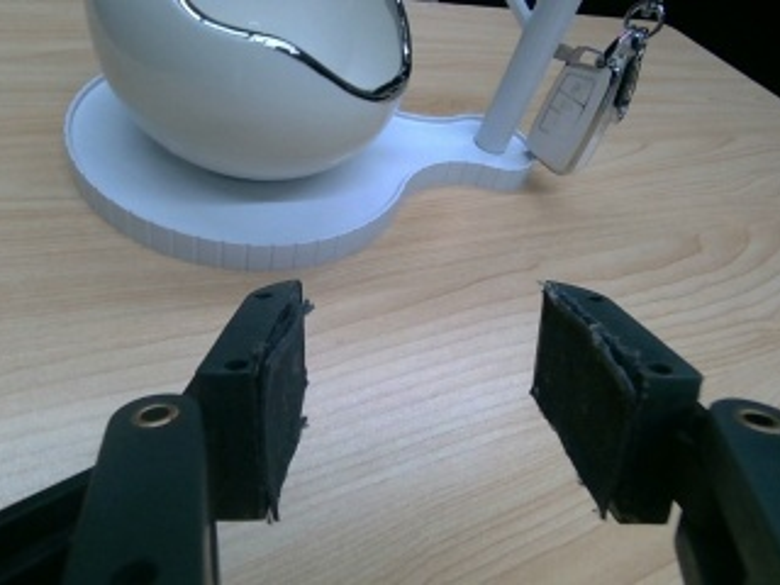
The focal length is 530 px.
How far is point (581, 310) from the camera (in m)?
0.09
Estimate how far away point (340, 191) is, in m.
0.26
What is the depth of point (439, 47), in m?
0.43
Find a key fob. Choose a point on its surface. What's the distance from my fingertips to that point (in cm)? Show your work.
Where the fingertips would meet: pixel (415, 328), depth: about 11.4 cm
Key fob: pixel (576, 115), depth: about 28.5 cm
Forward = object depth - fingertip depth = 28.5 - 11.4 = 17.1 cm
Right of the fingertips: about 10.1 cm
Down from the fingertips: about -10.3 cm
Total distance = sqrt(forward^2 + right^2 + down^2) = sqrt(17.1^2 + 10.1^2 + (-10.3)^2) = 22.4 cm
